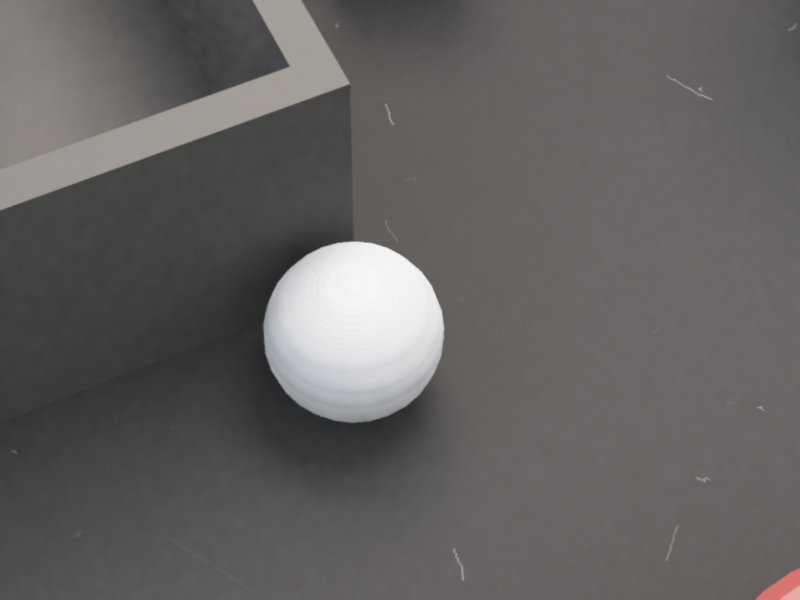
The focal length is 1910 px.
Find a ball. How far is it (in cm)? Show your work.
Position in the image: (353, 332)
Opposite edges: (313, 252), (393, 412)
Span in the image = sqrt((393 - 313)**2 + (412 - 252)**2) = 179 px
Real span ~ 3.9 cm
Depth = focal length * real span / span in the image = 1910 * 3.9 / 179 = 41.6 cm
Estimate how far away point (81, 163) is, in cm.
37.8
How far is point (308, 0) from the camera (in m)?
0.501
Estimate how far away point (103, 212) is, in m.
0.387
